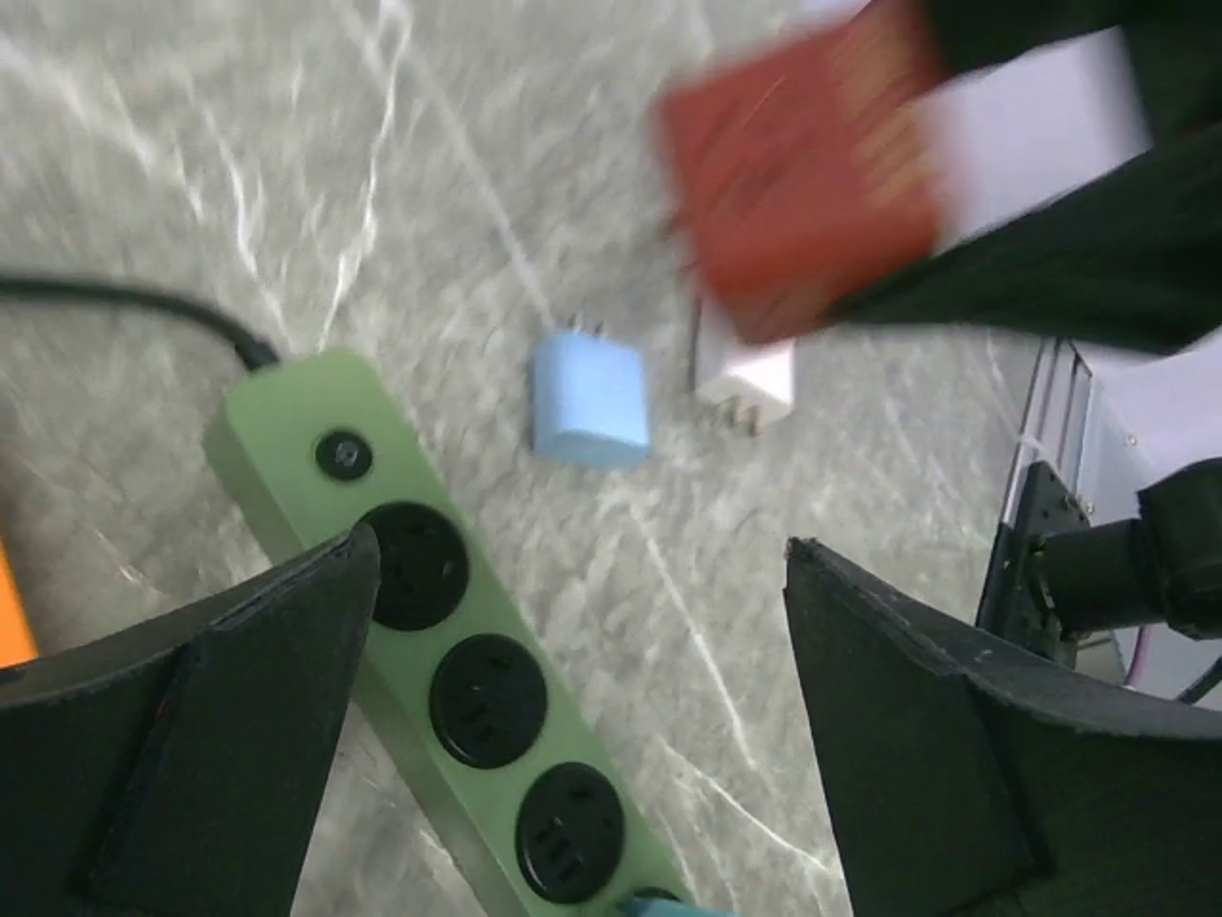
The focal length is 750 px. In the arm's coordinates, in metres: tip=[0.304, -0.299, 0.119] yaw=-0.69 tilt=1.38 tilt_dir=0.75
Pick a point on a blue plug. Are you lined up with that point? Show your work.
Blue plug: at (594, 400)
Going straight down, the gripper lands at: (429, 627)
Error right in the picture: about 0.053 m
Error up in the picture: about 0.092 m
Picture right, in the arm's axes = (cos(yaw), sin(yaw)) = (cos(-0.69), sin(-0.69)) = (0.771, -0.637)
Picture up, in the arm's axes = (-sin(yaw), cos(yaw)) = (0.637, 0.771)
Move = error right * picture right + error up * picture up = 0.053 * (0.771, -0.637) + 0.092 * (0.637, 0.771) = (0.099, 0.037) m
Goal = tip + move = (0.304, -0.299) + (0.099, 0.037) = (0.403, -0.262) m
Distance to move = sqrt(0.099^2 + 0.037^2) = 0.106 m
Lined up (within 0.02 m)? 0.106 >= 0.02, so no
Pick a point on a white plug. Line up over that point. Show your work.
White plug: at (745, 373)
Going straight down, the gripper lands at: (429, 627)
Error right in the picture: about 0.134 m
Error up in the picture: about 0.135 m
Picture right, in the arm's axes = (cos(yaw), sin(yaw)) = (cos(-0.69), sin(-0.69)) = (0.771, -0.637)
Picture up, in the arm's axes = (-sin(yaw), cos(yaw)) = (0.637, 0.771)
Move = error right * picture right + error up * picture up = 0.134 * (0.771, -0.637) + 0.135 * (0.637, 0.771) = (0.189, 0.019) m
Goal = tip + move = (0.304, -0.299) + (0.189, 0.019) = (0.493, -0.280) m
Distance to move = sqrt(0.189^2 + 0.019^2) = 0.190 m
Lined up before the move (within 0.02 m)? 0.190 >= 0.02, so no
